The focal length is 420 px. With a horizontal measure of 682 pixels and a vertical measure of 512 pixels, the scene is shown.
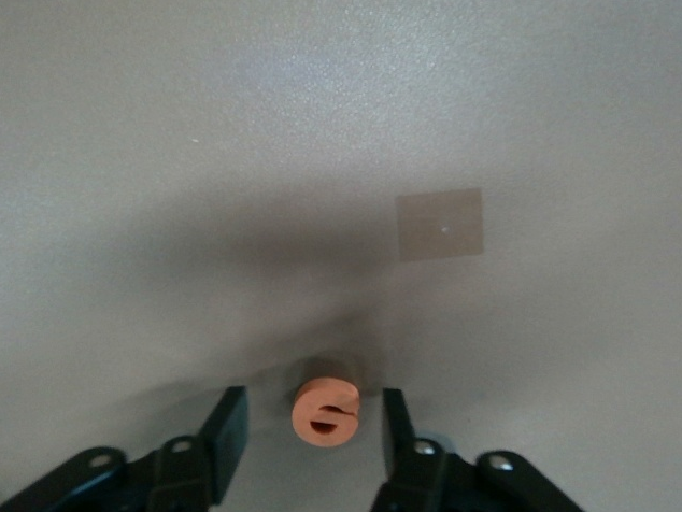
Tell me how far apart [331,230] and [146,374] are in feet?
0.301

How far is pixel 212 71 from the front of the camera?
5.42 inches

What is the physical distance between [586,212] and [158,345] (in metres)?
0.165

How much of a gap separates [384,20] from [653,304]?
14.1 cm

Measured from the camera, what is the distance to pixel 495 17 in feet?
0.438

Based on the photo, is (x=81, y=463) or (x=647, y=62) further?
(x=647, y=62)

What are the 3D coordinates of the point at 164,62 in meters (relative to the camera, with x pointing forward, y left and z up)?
(0.137, 0.059, 0.064)

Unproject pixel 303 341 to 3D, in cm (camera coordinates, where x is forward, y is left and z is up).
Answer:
(15.8, 1.4, -3.2)

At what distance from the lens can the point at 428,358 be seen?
0.159 metres

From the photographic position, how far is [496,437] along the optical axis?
166 millimetres

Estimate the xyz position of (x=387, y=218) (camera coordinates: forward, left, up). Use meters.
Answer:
(0.148, -0.017, 0.013)

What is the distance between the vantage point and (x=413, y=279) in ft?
0.499

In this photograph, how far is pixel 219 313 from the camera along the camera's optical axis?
0.510 feet

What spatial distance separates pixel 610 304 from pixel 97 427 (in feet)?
0.674

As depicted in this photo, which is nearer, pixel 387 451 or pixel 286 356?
pixel 387 451

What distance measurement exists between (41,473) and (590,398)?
0.735 ft

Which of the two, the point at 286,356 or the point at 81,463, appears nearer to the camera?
the point at 81,463

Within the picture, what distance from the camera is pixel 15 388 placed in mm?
163

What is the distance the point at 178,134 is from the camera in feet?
0.466

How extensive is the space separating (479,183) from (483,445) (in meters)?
0.105

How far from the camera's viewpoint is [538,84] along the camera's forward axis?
138 millimetres
